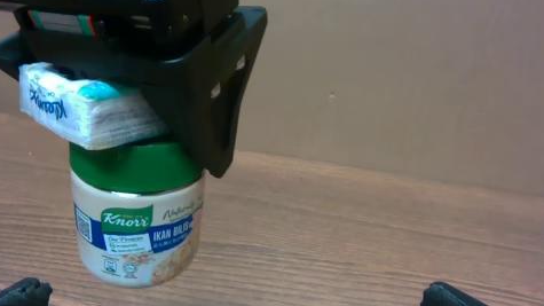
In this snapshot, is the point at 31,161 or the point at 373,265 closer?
the point at 373,265

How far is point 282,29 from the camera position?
56.5cm

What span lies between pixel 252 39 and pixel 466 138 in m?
0.536

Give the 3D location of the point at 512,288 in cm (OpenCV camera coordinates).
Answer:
(25.1, 14.2, 40.1)

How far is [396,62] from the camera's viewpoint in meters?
0.565

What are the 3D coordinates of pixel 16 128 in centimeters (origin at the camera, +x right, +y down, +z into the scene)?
(-44.6, -4.2, 61.4)

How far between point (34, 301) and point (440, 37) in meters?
0.584

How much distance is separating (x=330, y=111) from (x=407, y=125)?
120 mm

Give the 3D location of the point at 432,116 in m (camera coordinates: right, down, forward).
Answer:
(0.244, -0.056, 0.589)

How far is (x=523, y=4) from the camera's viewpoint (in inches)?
20.61

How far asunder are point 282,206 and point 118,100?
1.236 ft

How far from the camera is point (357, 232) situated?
459 mm

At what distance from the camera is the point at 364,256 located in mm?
418

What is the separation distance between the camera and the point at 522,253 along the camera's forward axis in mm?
464

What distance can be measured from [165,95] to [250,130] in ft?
1.663

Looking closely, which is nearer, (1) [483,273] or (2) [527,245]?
(1) [483,273]

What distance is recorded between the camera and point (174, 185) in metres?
0.161

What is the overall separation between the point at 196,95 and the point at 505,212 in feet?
1.868

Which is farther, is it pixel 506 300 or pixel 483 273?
pixel 483 273

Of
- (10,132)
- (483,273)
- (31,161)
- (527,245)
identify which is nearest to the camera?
(483,273)

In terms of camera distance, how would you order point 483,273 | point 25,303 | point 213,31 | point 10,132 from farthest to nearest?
point 10,132
point 483,273
point 213,31
point 25,303

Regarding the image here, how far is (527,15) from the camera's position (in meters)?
0.528

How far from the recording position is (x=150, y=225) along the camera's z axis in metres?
0.163
